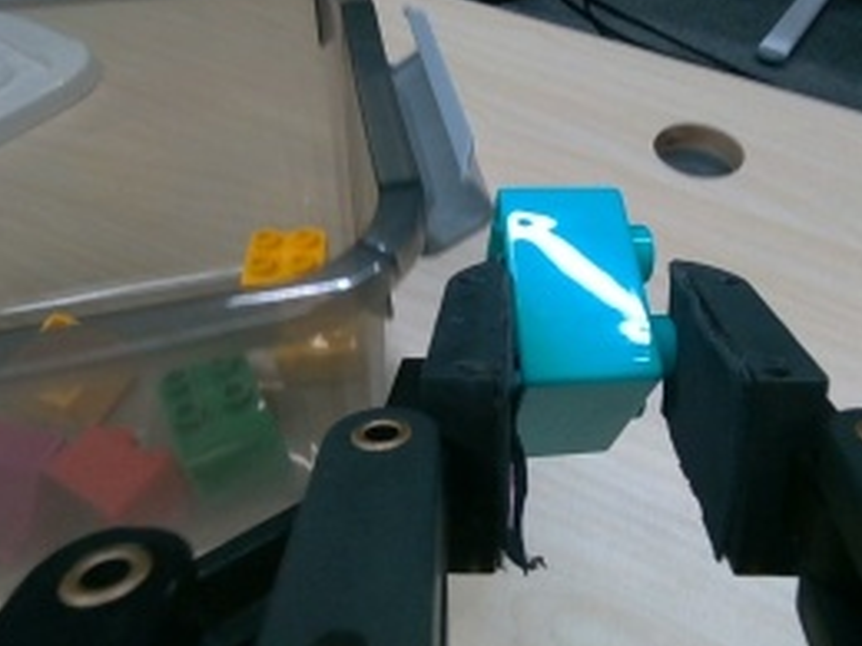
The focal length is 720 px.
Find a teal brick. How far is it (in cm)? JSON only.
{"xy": [578, 289], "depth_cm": 9.7}
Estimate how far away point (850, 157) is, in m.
0.402
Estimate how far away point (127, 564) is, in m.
0.058
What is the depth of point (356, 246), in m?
0.156
